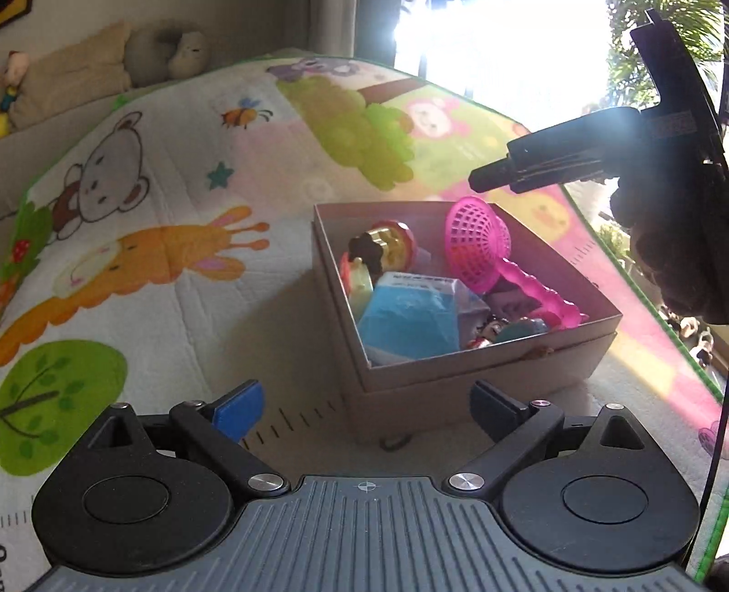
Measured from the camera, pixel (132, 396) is 19 centimeters away.
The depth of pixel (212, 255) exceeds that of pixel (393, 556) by 30 centimeters.
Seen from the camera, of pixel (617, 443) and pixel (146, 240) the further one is pixel (146, 240).
